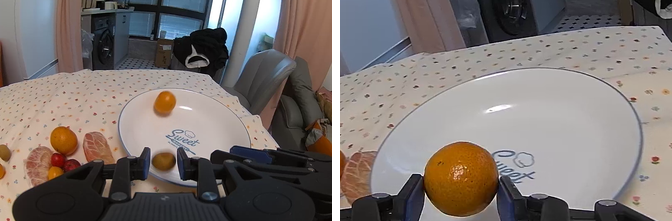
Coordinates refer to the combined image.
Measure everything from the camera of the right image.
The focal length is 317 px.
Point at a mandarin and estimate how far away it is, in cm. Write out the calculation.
Position in the image: (461, 184)
Endpoints: (461, 141), (461, 216)
Span in the image = 216 - 141 = 75 px
Physical span ≈ 3.4 cm
Depth = focal length · physical span / span in the image = 317 · 3.4 / 75 = 14.4 cm
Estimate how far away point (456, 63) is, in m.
0.478
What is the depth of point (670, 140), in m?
0.210
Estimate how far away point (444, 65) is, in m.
0.488
